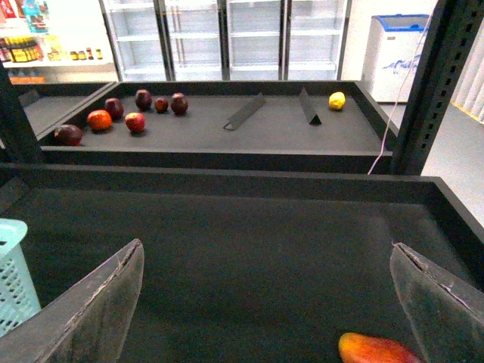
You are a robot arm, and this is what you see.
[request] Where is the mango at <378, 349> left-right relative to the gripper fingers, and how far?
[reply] 18.9 cm right
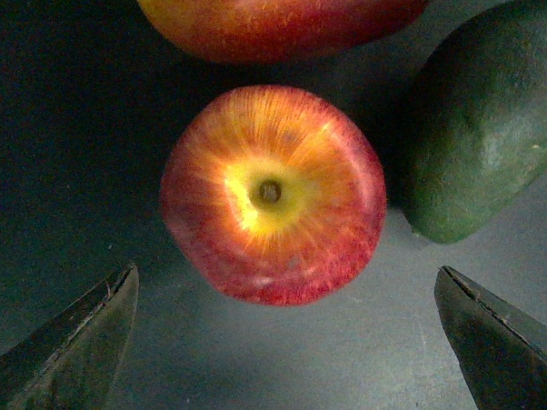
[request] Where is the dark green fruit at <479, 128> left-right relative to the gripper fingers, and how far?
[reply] 6.7 cm right
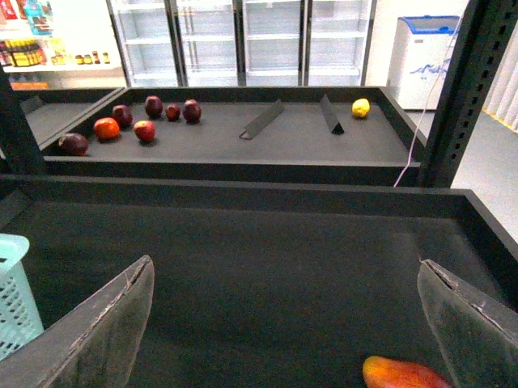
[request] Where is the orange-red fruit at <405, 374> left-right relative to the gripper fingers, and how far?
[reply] 18.8 cm right
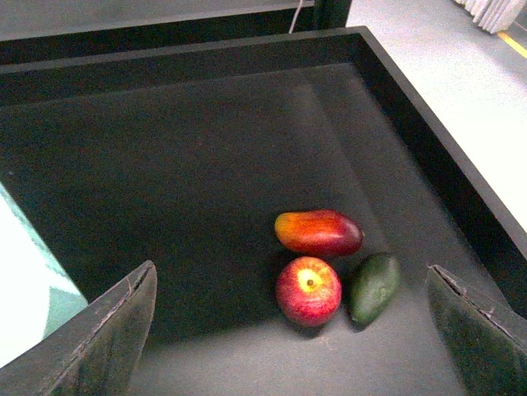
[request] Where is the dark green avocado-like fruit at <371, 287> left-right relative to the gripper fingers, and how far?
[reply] 12.6 cm right
